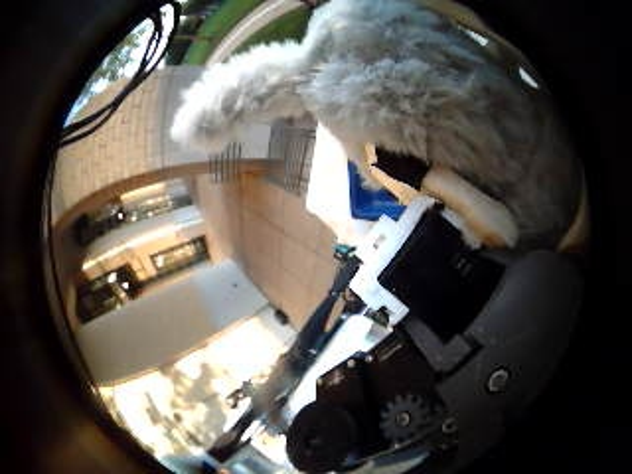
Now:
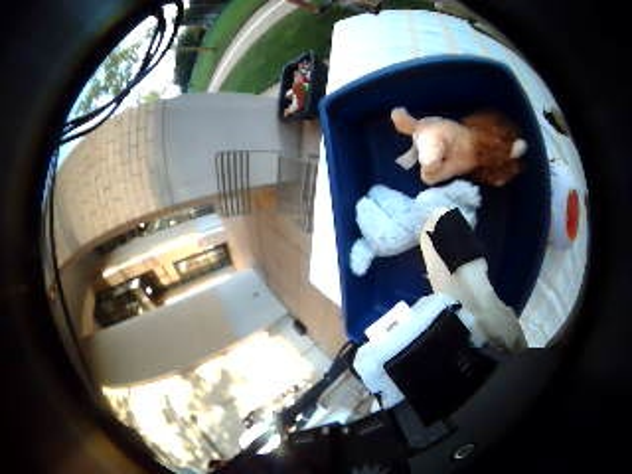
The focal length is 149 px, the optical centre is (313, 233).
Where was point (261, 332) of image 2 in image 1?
[242, 324]
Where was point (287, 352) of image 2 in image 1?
[269, 341]
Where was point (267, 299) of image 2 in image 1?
[247, 289]
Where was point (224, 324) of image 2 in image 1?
[203, 316]
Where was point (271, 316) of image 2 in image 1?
[251, 307]
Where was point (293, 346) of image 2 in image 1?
[275, 336]
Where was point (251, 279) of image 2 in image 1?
[230, 270]
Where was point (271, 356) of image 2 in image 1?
[253, 347]
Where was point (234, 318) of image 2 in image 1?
[213, 310]
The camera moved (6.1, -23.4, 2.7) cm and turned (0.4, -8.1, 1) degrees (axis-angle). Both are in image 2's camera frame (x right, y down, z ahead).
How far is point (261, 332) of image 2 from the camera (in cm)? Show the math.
In image 1: (242, 324)
Lens distortion: too large to triangulate
Depth ≈ 269.6 cm
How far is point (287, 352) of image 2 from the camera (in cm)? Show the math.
In image 1: (269, 341)
Lens distortion: too large to triangulate
Depth ≈ 240.9 cm
